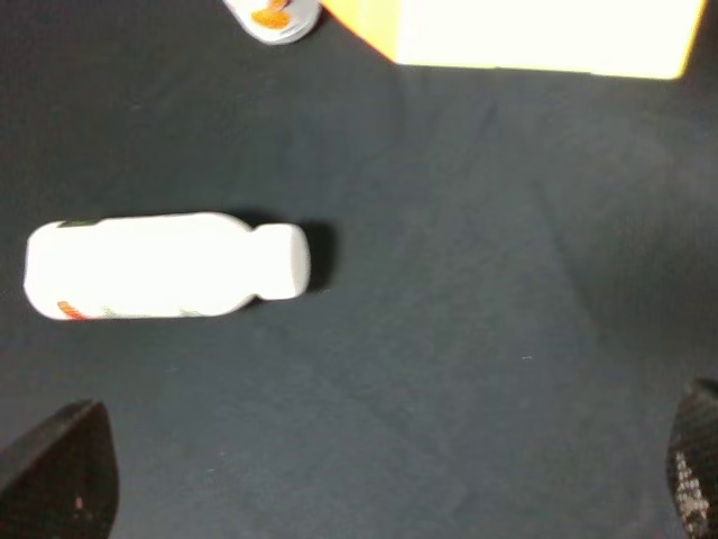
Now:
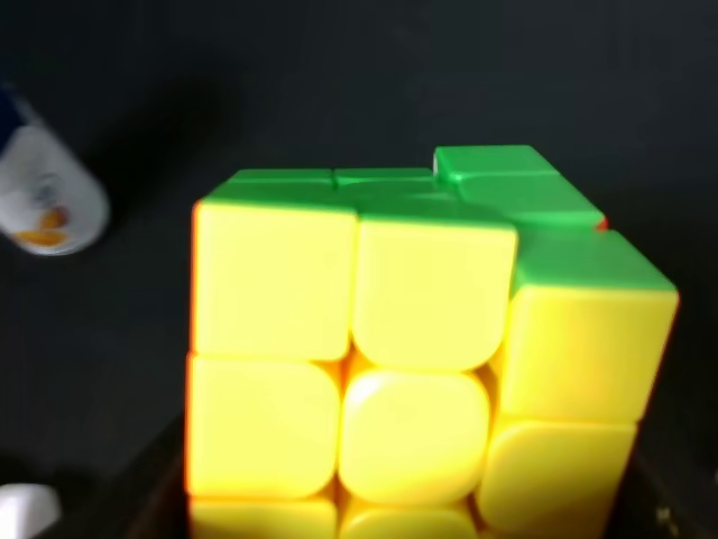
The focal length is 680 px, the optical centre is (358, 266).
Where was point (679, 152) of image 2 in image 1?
out of view
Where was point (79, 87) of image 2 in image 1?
out of view
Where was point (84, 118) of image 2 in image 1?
out of view
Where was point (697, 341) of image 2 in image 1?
out of view
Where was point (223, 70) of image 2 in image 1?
out of view
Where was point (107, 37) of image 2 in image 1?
out of view
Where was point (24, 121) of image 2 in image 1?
out of view
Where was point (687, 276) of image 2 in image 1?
out of view
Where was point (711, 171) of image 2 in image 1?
out of view
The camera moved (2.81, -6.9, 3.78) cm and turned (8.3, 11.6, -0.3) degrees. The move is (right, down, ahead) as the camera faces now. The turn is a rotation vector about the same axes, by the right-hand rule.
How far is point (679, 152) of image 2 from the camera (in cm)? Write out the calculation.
In image 1: out of view, so can't triangulate
Depth ≈ 38.3 cm
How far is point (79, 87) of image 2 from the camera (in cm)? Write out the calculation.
In image 1: out of view, so can't triangulate
Depth ≈ 42.6 cm
